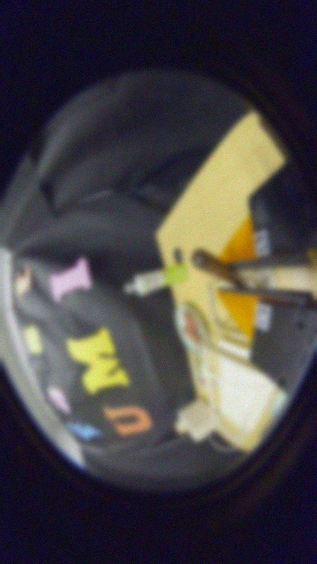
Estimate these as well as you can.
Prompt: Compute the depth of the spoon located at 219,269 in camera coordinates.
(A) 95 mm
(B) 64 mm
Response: (A)

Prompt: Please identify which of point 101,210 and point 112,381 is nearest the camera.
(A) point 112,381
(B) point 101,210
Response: (A)

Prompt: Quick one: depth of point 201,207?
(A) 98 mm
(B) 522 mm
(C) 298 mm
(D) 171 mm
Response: (C)

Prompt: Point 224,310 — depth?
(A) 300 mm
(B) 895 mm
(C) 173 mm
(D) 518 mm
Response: (A)

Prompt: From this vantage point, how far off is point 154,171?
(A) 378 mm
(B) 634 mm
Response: (B)

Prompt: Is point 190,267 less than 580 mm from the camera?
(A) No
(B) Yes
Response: (B)

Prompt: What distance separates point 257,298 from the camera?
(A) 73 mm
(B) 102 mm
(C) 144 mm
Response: (A)

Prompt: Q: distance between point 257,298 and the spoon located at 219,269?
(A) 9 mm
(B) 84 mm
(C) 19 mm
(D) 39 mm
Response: (D)

